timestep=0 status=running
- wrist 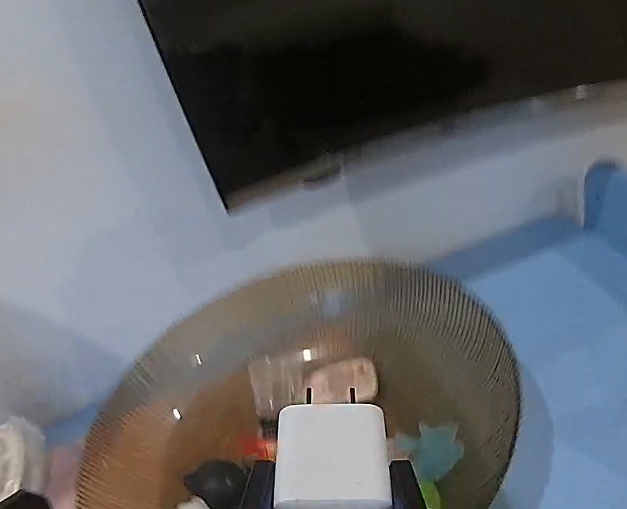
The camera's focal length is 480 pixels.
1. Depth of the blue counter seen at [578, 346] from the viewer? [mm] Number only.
318
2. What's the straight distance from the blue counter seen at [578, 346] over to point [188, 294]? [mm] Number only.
334
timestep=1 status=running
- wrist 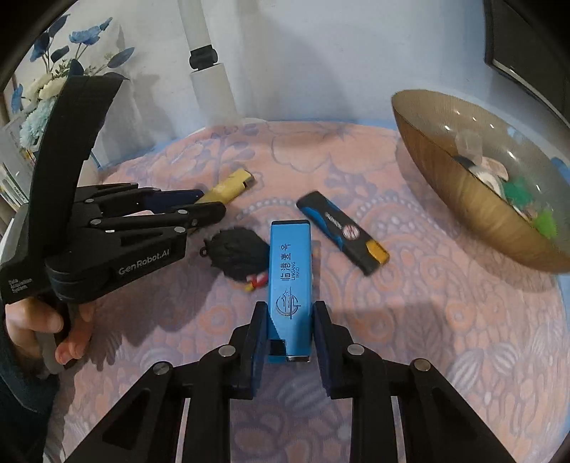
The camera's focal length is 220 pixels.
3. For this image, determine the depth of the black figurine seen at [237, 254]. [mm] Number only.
130
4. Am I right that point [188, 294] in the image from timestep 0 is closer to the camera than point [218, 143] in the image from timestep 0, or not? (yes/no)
no
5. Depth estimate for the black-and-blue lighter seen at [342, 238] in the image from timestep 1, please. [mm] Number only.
143
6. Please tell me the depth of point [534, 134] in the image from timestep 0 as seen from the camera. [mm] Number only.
438
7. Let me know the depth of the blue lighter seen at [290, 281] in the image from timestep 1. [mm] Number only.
117
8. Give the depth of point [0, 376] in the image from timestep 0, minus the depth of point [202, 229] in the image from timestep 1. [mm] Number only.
230
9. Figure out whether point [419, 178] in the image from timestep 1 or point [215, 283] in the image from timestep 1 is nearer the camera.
point [215, 283] in the image from timestep 1
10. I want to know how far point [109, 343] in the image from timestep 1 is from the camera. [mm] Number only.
122
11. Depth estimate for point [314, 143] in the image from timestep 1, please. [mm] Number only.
223
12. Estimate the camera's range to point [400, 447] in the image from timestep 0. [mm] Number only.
253
